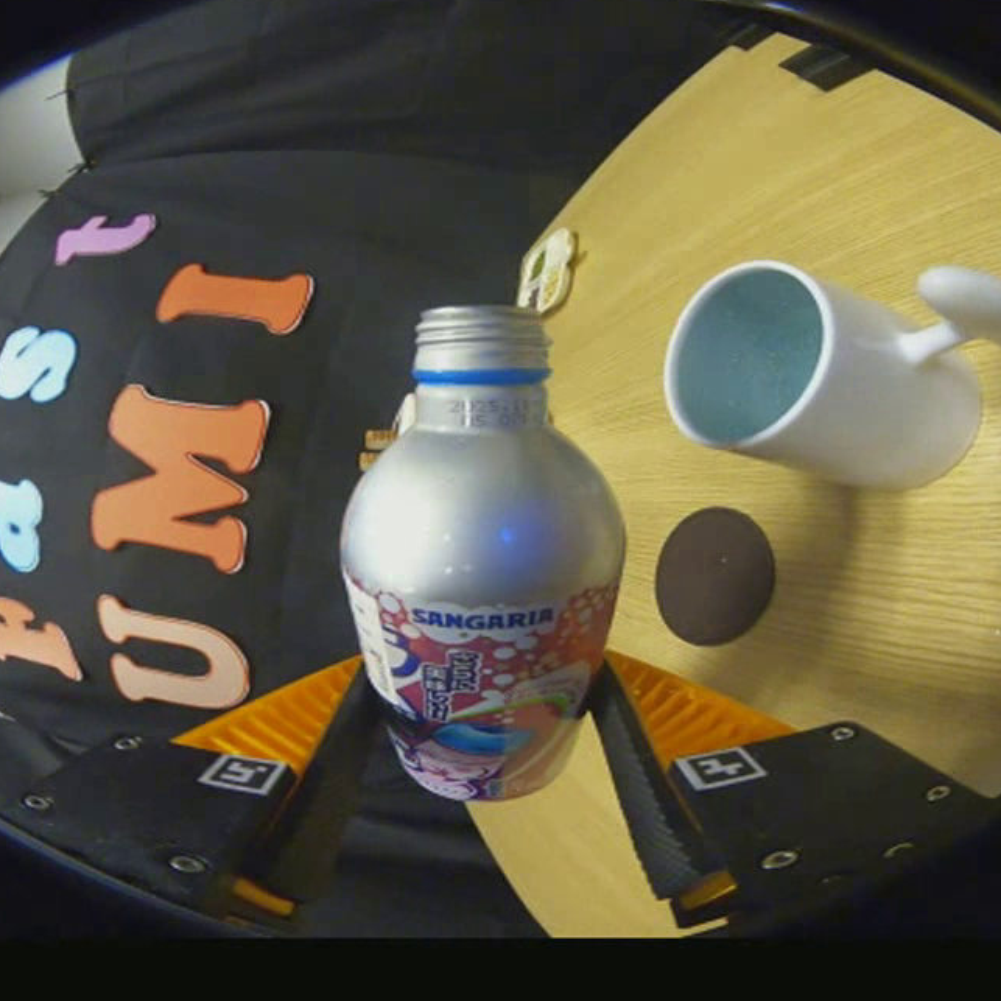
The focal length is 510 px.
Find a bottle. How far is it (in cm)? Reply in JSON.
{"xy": [486, 537], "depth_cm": 9.0}
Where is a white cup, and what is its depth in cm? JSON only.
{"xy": [810, 386], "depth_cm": 9.6}
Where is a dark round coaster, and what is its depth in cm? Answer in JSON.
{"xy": [713, 568], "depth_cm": 22.4}
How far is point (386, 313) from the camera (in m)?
0.716
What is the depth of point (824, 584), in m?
0.156
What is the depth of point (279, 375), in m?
0.694
